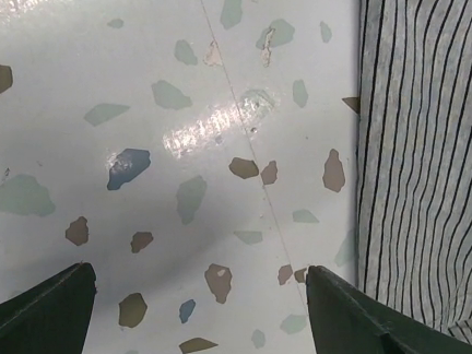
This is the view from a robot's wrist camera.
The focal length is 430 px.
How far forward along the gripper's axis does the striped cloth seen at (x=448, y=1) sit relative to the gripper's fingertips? About 11.5 centimetres along the axis.
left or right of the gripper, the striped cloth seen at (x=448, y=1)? Right!
